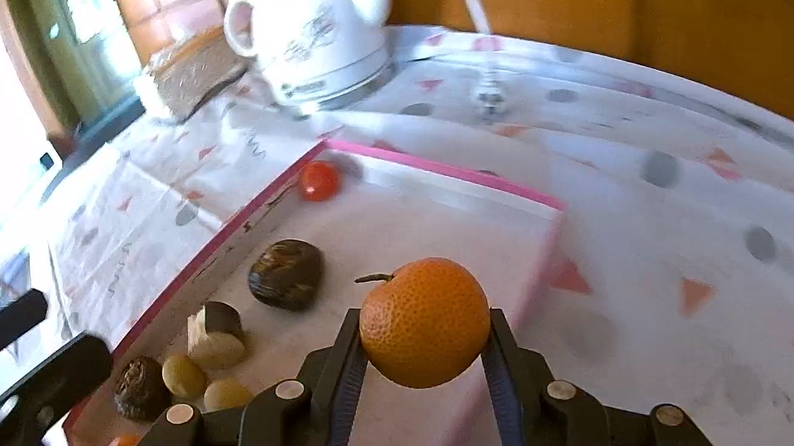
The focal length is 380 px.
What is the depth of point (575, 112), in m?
0.310
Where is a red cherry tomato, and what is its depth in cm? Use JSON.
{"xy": [318, 180], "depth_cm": 25.8}
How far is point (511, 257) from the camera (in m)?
0.208
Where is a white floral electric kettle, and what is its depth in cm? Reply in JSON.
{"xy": [315, 39], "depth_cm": 32.6}
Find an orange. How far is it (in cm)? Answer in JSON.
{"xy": [426, 319], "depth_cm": 9.5}
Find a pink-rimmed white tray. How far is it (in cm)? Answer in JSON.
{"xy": [400, 209], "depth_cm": 24.9}
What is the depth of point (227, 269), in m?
0.229
